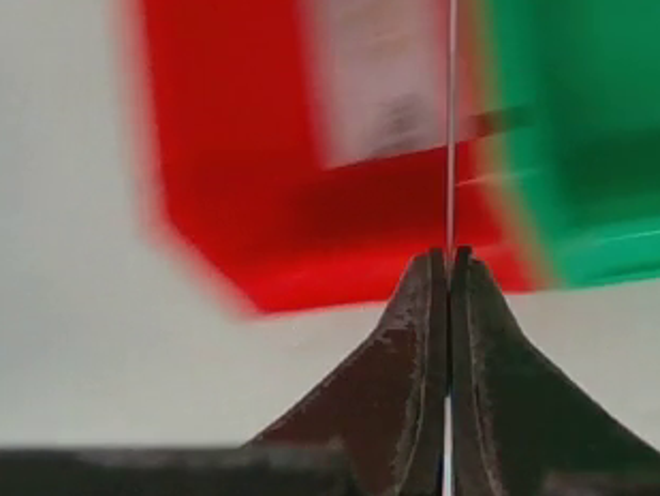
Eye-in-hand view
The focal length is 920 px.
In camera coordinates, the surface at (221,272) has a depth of 0.331 m.
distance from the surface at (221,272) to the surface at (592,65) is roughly 0.151 m
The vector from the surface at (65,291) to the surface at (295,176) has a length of 0.145 m.
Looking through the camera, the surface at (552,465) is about 0.073 m away.
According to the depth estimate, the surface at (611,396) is 0.331 m from the camera.
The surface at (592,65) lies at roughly 0.318 m from the camera.
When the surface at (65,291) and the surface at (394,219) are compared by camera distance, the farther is the surface at (65,291).
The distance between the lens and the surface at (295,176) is 0.358 m.
